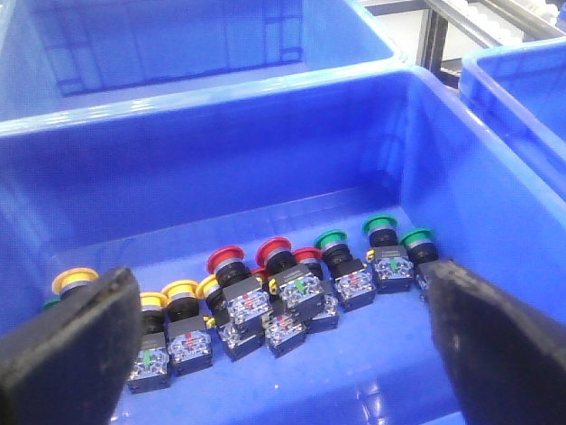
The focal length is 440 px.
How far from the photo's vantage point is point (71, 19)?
24.05 inches

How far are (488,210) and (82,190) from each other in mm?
370

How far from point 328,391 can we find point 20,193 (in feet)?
1.068

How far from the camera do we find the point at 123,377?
9.4 cm

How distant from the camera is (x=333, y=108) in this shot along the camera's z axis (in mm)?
445

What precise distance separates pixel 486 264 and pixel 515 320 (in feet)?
1.156

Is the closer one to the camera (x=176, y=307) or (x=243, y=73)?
(x=176, y=307)

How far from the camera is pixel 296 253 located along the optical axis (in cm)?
44.1

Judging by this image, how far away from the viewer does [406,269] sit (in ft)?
1.422

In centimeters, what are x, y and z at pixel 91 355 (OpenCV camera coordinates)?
(-3.4, 2.6, 8.1)

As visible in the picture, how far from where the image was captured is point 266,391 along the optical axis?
1.274 feet

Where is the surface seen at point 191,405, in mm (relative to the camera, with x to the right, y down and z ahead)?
(-76, 161, 380)

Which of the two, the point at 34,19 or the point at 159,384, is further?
the point at 34,19

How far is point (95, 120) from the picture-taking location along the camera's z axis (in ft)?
1.246

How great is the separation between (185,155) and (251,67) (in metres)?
0.360

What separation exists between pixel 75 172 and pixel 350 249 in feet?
0.934

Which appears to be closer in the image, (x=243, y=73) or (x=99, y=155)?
(x=99, y=155)

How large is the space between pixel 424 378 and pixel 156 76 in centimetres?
57.7

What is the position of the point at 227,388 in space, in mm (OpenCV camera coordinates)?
(-48, 151, 390)

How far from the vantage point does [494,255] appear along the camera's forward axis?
1.256ft

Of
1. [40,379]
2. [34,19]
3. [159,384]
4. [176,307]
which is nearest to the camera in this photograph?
[40,379]

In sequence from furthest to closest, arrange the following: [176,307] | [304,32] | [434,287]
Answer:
[304,32] → [176,307] → [434,287]

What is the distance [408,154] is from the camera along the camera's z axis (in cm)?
48.2
